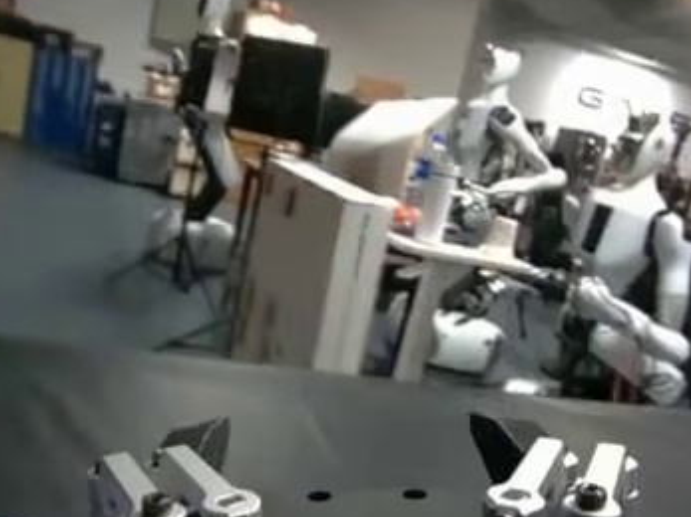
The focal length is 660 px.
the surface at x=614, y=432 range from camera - 66 centimeters
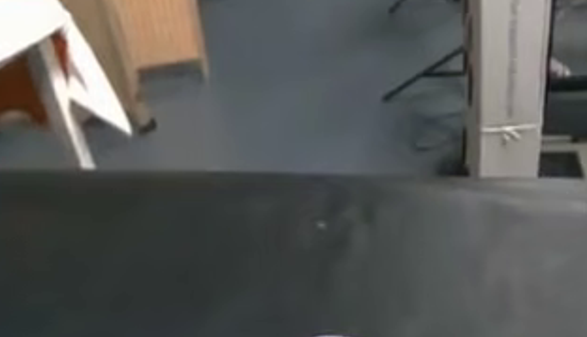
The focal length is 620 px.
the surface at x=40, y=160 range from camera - 225 centimeters
